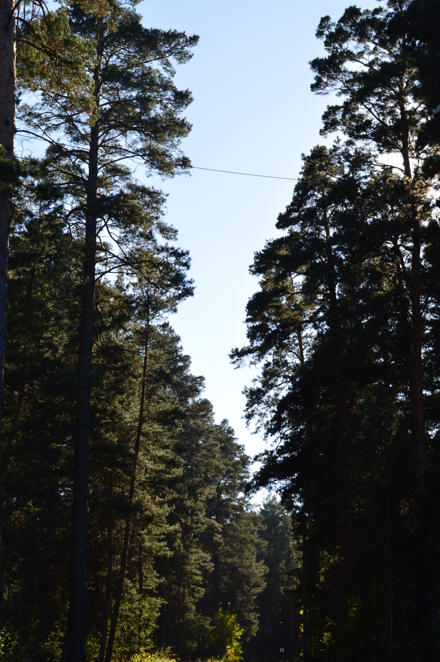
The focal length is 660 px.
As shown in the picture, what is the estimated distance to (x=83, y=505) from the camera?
18.0 metres

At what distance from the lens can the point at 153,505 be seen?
84.7ft

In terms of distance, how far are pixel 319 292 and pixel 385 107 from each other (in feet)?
26.4

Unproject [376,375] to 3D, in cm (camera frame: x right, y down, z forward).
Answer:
(488, 139, 2049)

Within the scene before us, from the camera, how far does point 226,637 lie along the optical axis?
51445mm

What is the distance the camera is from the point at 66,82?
44.2ft

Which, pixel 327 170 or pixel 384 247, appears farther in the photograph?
pixel 327 170

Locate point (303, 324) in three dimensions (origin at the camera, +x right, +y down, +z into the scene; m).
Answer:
(3.45, -0.26, 27.37)

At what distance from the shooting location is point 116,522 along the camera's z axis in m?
29.7

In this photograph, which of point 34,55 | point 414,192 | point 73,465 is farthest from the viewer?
point 73,465

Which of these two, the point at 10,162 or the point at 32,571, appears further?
the point at 32,571

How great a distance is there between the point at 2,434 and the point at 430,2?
15994 millimetres

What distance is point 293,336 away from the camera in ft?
96.5

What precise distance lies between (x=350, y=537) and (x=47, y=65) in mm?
17443

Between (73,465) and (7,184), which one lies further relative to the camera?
(73,465)

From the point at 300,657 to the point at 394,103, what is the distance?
38.4 metres

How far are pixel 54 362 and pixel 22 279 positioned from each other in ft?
8.18

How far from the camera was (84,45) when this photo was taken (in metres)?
12.9

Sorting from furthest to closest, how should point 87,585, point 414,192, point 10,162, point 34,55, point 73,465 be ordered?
point 87,585
point 73,465
point 414,192
point 34,55
point 10,162

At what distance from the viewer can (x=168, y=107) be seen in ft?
66.2

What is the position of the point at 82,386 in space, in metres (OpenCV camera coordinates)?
(-3.91, 1.58, 18.57)

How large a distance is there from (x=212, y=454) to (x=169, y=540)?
832 centimetres

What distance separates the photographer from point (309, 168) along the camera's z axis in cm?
2460
